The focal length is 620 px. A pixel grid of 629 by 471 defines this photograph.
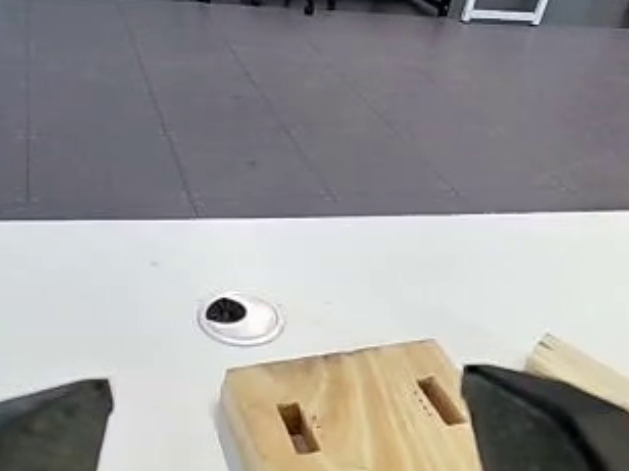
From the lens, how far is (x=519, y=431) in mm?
79

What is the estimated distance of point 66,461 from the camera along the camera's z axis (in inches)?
3.07

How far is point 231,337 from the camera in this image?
423mm

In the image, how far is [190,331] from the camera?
421 mm

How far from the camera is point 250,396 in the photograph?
0.334m

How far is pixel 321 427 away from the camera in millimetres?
318
